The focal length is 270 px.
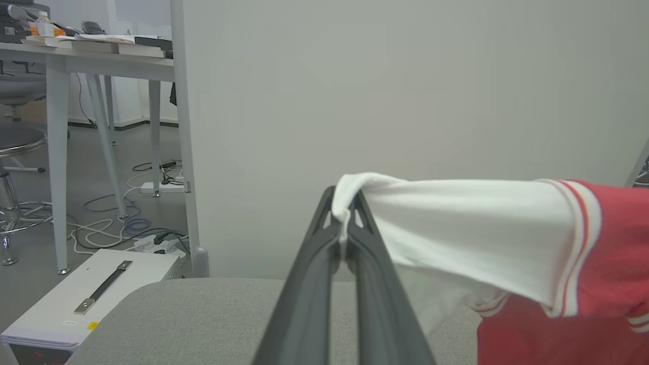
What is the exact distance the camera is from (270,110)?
620mm

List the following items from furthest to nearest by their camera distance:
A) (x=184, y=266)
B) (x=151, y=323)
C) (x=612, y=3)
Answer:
(x=184, y=266), (x=612, y=3), (x=151, y=323)

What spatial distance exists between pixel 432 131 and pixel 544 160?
0.977 feet

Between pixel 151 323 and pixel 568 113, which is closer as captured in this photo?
pixel 151 323

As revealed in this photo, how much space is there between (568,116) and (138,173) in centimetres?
218.6

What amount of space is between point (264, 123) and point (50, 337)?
2.216ft

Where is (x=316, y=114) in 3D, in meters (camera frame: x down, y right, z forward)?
(-0.160, -0.018, 0.618)

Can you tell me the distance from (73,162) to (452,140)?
7.800 feet

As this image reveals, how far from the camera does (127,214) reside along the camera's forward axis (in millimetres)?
1339

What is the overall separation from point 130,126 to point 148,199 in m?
1.82

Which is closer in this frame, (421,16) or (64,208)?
(421,16)

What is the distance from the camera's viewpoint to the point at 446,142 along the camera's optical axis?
630 mm

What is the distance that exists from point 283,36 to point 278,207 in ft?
1.35

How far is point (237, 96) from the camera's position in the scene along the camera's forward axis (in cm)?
61.0

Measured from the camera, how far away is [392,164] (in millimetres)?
658

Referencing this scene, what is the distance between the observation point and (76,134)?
240.1 cm

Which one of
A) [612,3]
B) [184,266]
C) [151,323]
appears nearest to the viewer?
[151,323]

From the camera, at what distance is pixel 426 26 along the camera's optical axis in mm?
531

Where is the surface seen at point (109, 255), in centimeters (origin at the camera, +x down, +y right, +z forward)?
(22.9, -67.0, 83.2)

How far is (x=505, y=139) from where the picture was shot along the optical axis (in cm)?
61.9

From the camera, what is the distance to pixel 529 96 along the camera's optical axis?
0.58 metres

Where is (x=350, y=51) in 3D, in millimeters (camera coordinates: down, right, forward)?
(-279, 54, 559)
